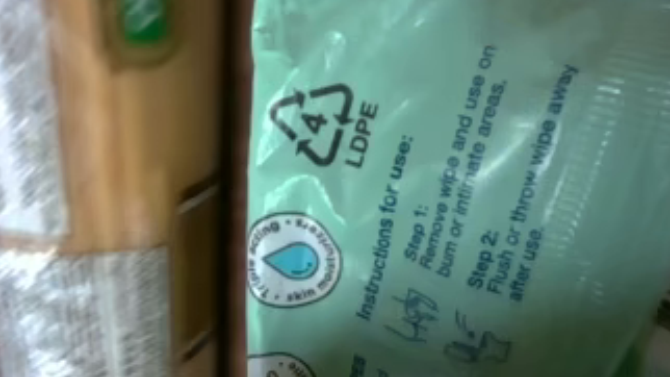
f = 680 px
What's the camera depth reading for the spot at (423, 282) (millimeters)? No need to be exact. Reply in plain English.
=> Approximately 83 millimetres.
What is the depth value of the spot at (404, 255) (millimeters)? No need to be exact. Reply in plain English.
=> It's 83 millimetres away.
Quick one: depth of the spot at (498, 51) (millimeters)? No need to be exact. Reply in plain English.
=> It's about 76 millimetres away.
How far is the spot at (96, 248) from me, looking through this camera (millimeters)? No need to be exact. Reply in plain English.
=> Somewhere near 96 millimetres.
How far is the spot at (96, 248) located from the spot at (423, 282) (millimeters)? No need to be exact. Reply in plain English.
=> The distance is about 47 millimetres.
